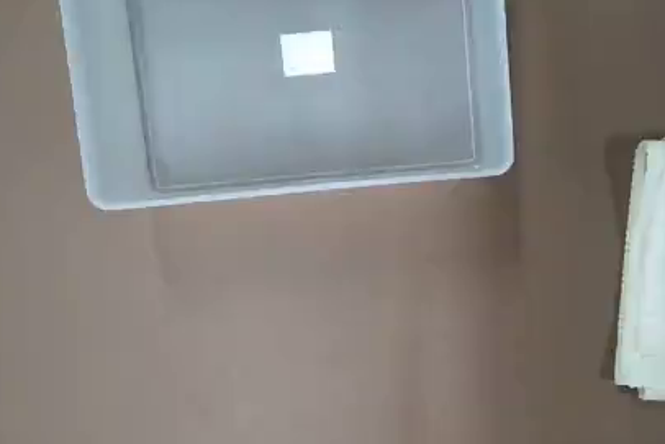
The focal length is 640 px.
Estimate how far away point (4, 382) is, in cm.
59.9
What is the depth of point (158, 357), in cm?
59.7
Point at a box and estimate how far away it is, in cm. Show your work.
Location: (298, 184)
Endpoints: (66, 46), (506, 18)
Apparent size = √((506 − 66)² + (46 − 18)²) = 441 px
Actual size ≈ 32.5 cm
Depth = focal length × actual size ÷ apparent size = 640 × 32.5 ÷ 441 = 47.2 cm
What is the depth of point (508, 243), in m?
0.586
